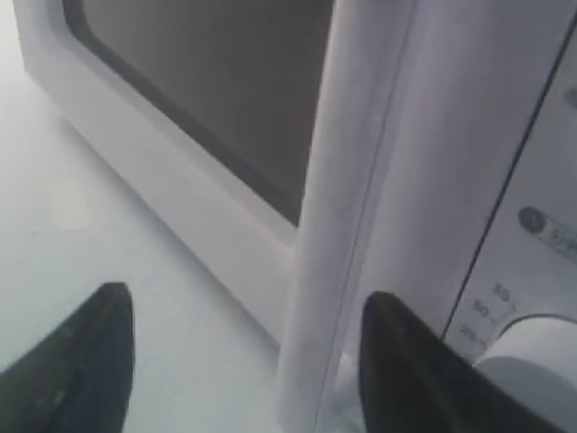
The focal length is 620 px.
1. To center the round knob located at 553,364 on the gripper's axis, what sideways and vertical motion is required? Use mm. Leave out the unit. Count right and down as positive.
[+72, +22]
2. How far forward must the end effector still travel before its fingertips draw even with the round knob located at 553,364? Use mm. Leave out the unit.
19
